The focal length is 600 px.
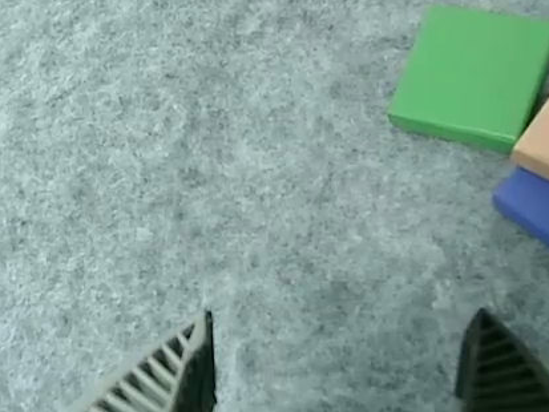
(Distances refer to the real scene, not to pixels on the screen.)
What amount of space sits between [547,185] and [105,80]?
147 millimetres

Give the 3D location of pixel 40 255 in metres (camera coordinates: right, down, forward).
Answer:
(-0.076, 0.016, 0.195)

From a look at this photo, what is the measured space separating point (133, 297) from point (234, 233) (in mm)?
36

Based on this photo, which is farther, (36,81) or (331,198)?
(36,81)

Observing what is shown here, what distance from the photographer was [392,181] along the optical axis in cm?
16.8

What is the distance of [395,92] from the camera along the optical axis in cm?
17.0

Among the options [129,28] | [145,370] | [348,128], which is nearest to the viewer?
[145,370]

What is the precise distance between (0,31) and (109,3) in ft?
0.16

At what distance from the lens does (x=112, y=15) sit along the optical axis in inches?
8.85

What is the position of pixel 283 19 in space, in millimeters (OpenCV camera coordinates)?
(3, -61, 201)

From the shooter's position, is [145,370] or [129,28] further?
[129,28]

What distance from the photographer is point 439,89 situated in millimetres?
166

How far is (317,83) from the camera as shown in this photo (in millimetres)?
187

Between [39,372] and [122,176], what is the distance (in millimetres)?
66

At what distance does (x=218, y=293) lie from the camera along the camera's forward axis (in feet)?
0.56

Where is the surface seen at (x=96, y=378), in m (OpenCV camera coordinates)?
(-0.052, 0.050, 0.172)

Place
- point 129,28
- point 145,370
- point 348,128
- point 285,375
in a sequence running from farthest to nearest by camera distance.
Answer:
1. point 129,28
2. point 348,128
3. point 285,375
4. point 145,370

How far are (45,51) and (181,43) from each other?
0.185 ft

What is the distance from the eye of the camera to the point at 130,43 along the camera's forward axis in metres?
0.22

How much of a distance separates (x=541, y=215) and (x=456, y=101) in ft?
0.13

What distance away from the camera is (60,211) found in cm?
19.9

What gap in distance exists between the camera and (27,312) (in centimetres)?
18.8
